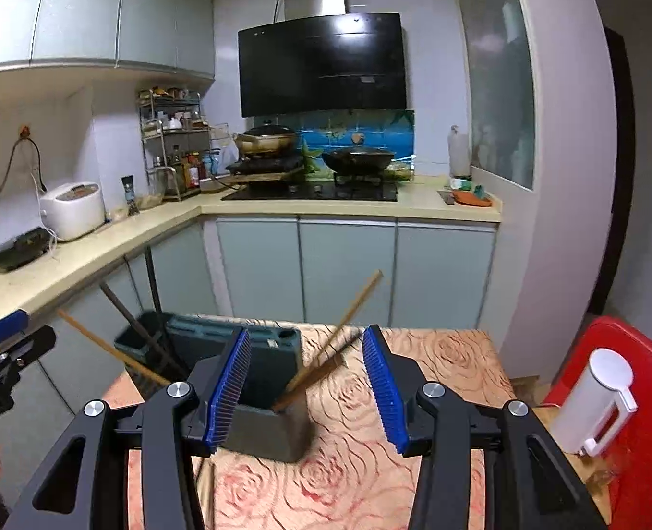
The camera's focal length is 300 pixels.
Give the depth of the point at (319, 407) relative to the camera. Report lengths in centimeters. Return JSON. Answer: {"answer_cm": 39}
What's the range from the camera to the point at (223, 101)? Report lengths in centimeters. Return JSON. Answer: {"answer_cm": 147}
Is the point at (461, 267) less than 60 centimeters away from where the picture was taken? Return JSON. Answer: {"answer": false}
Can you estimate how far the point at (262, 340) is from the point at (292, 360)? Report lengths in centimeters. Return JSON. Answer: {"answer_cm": 3}
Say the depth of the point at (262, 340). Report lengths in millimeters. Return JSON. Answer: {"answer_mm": 279}
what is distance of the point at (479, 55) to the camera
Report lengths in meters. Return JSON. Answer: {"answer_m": 0.92}
